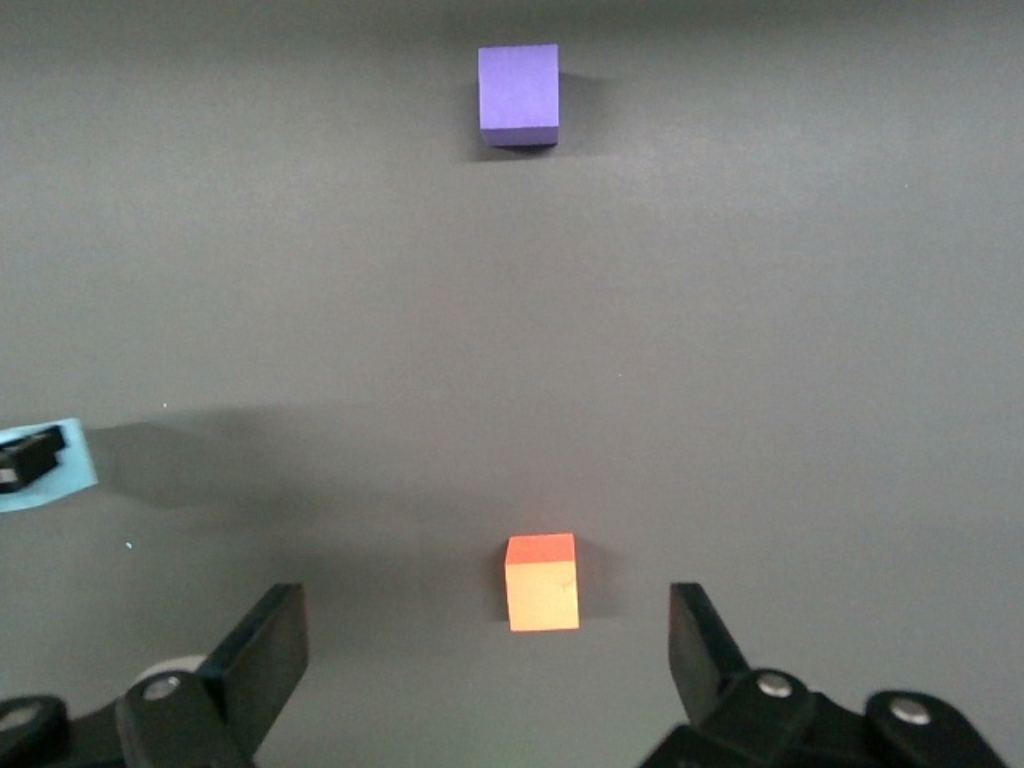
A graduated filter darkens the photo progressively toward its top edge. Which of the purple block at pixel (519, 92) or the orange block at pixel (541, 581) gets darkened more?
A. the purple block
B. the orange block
A.

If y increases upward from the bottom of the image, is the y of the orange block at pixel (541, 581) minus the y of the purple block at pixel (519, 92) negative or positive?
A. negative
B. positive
A.

